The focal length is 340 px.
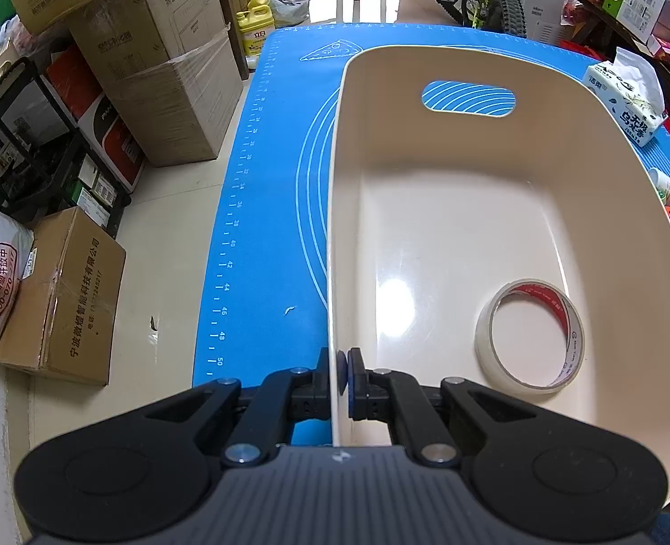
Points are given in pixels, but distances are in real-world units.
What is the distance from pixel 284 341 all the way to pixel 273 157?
7.12 inches

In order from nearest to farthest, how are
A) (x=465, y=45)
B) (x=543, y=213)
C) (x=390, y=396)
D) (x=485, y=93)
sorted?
1. (x=390, y=396)
2. (x=543, y=213)
3. (x=485, y=93)
4. (x=465, y=45)

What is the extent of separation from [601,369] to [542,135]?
0.654 feet

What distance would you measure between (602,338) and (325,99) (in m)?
0.360

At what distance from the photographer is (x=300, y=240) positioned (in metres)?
0.269

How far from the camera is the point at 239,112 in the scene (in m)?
1.031

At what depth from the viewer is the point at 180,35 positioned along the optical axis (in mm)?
608

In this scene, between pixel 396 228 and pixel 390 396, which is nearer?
pixel 390 396

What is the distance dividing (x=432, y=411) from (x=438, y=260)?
7.36 inches

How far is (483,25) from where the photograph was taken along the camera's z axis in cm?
61.2

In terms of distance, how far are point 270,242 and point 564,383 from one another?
0.250 metres

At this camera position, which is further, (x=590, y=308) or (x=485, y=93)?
(x=485, y=93)

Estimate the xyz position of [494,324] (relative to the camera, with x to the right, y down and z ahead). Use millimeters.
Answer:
(116, 38, 223)

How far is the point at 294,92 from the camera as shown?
1.164 feet

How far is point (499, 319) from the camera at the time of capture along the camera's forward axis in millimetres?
224

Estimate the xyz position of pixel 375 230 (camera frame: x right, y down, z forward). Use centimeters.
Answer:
(3.2, -3.3, 26.1)

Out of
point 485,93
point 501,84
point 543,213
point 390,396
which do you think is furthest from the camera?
point 485,93

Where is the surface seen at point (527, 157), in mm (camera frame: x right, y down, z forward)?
(175, -106, 256)

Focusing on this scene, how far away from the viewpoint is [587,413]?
18.0 centimetres

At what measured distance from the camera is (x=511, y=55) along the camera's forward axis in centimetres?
38.3

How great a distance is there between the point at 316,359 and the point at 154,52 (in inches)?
31.24

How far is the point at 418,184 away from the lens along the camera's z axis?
27.6cm

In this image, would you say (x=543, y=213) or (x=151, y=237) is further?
(x=151, y=237)
